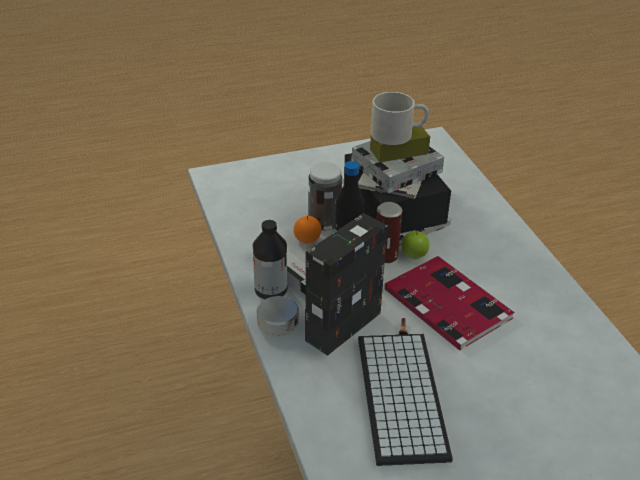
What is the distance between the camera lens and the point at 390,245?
1.83 meters

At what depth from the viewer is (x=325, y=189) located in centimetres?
187.6

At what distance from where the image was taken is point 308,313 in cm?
161.9

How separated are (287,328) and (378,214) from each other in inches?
12.57

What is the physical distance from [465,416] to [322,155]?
2.949 feet

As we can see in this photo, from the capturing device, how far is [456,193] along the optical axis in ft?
6.82

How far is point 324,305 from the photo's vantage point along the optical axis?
1.57 m

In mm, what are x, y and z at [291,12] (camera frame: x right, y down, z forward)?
(-156, -1245, 4650)

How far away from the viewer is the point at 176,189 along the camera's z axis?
3.31 meters

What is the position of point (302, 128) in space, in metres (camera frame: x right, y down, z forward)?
(-0.076, -0.484, 3.688)

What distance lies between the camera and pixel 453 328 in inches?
66.29

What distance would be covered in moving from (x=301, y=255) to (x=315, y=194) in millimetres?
140

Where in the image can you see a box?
(403, 149)

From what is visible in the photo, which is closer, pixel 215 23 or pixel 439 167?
pixel 439 167

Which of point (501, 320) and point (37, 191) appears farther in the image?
point (37, 191)

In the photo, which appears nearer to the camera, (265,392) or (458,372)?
(458,372)

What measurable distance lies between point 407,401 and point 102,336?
141.9 cm

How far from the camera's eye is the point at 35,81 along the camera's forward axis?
13.076ft
